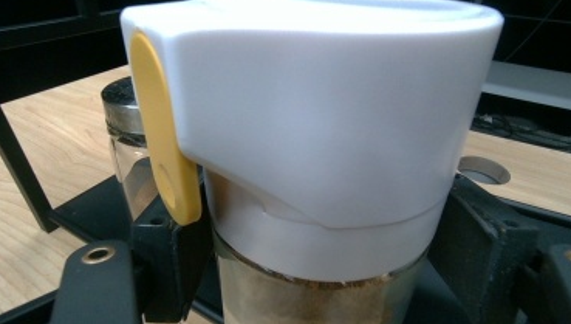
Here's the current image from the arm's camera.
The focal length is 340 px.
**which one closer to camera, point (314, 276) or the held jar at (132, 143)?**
point (314, 276)

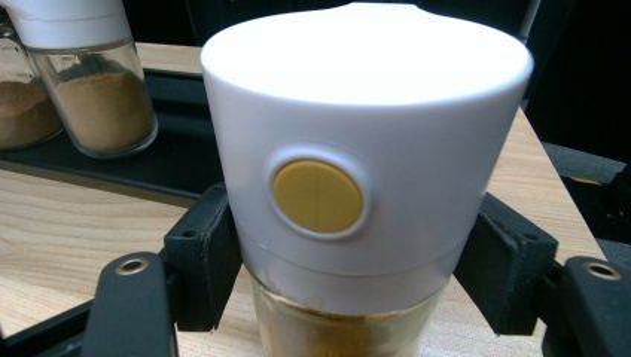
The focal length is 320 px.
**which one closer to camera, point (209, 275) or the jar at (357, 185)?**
jar at (357, 185)

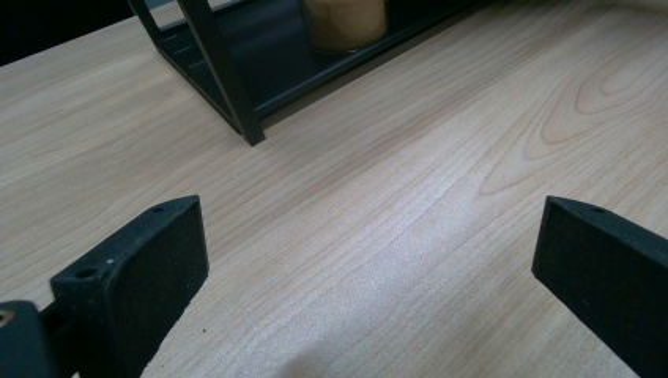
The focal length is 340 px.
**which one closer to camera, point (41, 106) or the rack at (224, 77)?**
rack at (224, 77)

